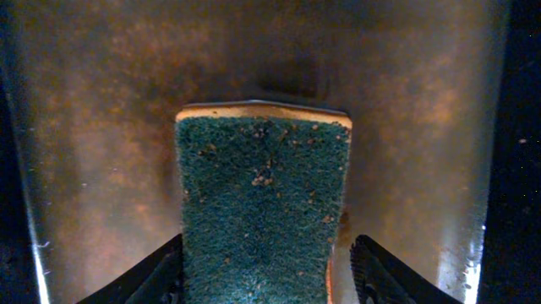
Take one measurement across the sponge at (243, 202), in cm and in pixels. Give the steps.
Actual span ~ 4.4 cm
Opposite edges: (183, 202), (341, 202)
Apparent span = 341 - 183 = 158 px
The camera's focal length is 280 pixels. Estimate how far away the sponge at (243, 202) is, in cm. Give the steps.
Distance = focal length * actual span / apparent span = 280 * 4.4 / 158 = 7.8 cm
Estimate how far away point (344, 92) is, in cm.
10.0
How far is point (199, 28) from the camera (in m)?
0.096
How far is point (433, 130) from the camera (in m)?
0.103
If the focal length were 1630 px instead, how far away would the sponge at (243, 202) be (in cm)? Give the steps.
Distance = focal length * actual span / apparent span = 1630 * 4.4 / 158 = 45.4 cm
